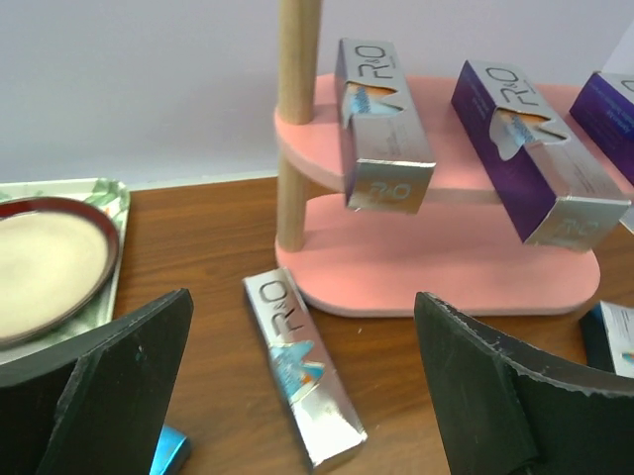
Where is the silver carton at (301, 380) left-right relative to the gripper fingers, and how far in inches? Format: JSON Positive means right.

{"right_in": -0.4}

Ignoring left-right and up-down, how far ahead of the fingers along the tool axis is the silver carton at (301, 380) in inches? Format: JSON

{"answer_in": 1.9}

